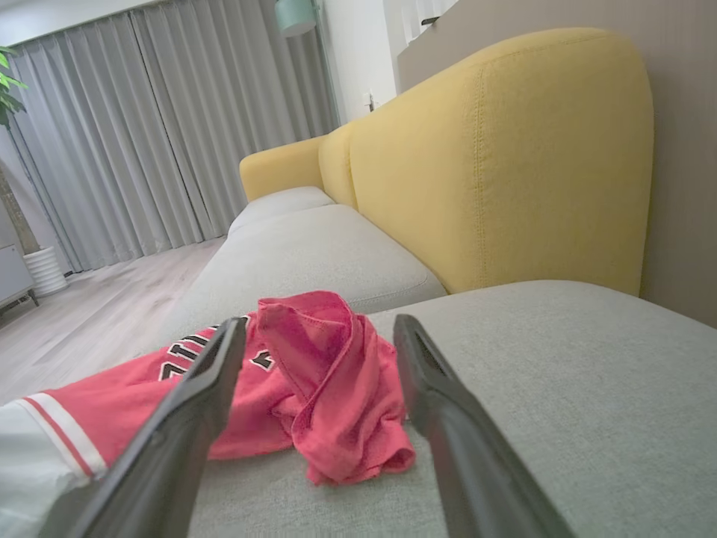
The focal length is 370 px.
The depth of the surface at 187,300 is 0.74 meters.
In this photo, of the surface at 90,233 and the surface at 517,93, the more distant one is the surface at 90,233.
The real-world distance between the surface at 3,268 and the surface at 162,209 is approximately 1.46 meters.
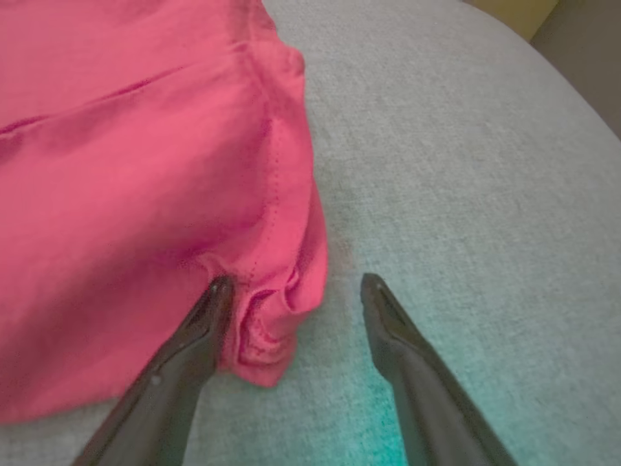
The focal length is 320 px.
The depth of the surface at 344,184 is 0.13 meters.
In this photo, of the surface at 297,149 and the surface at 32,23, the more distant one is the surface at 32,23.
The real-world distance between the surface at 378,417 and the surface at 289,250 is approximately 0.06 meters.
